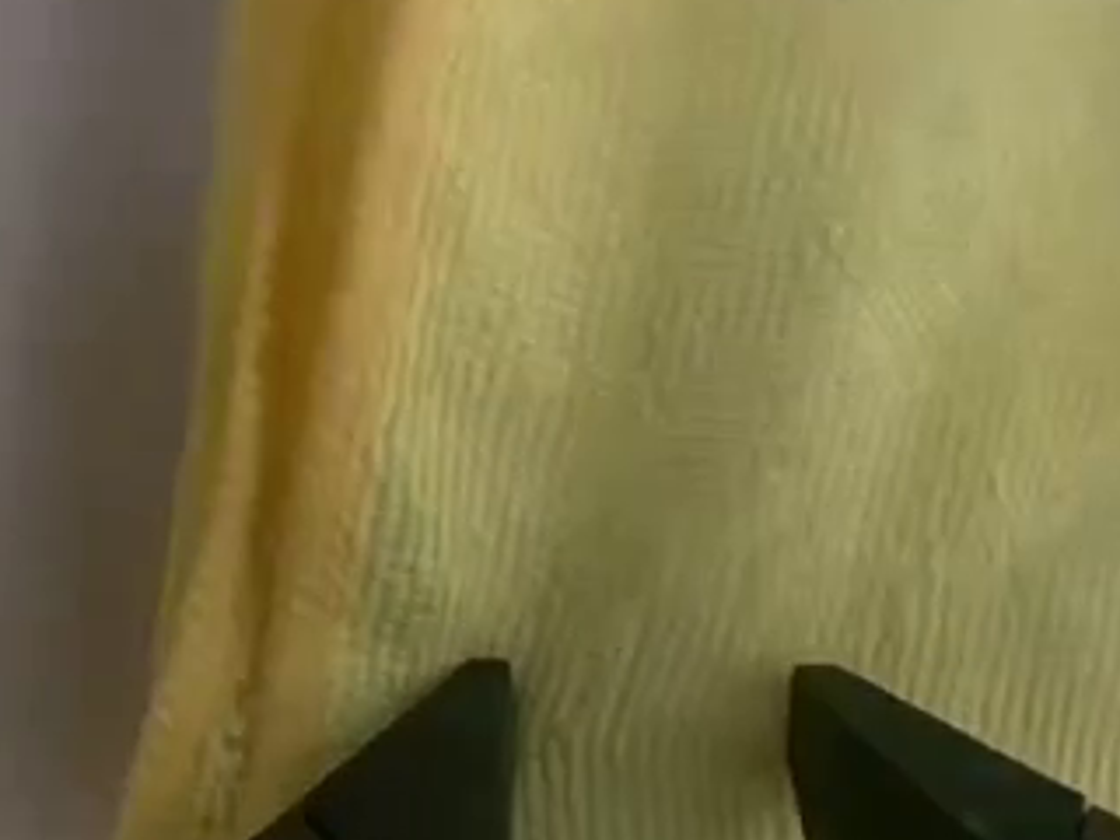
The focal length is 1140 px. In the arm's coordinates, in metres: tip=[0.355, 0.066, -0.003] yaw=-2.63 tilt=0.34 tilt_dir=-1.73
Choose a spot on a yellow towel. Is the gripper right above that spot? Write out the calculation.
Yellow towel: pixel (953, 292)
Where the gripper would land: (683, 714)
Gap right in the image ≈ 0.028 m
Gap up in the image ≈ 0.040 m
Image right, in the arm's axes = (cos(yaw), sin(yaw)) = (cos(-2.63), sin(-2.63)) = (-0.872, -0.490)
Image up, in the arm's axes = (-sin(yaw), cos(yaw)) = (0.490, -0.872)
Move = gap right × image right + gap up × image up = 0.028 × (-0.872, -0.490) + 0.040 × (0.490, -0.872) = (-0.005, -0.049) m
Goal = tip + move = (0.355, 0.066) + (-0.005, -0.049) = (0.350, 0.017) m
Distance to move = √((-0.005)² + (-0.049)²) = 0.049 m
Lined up (within 0.02 m)? 0.049 ≥ 0.02, so no
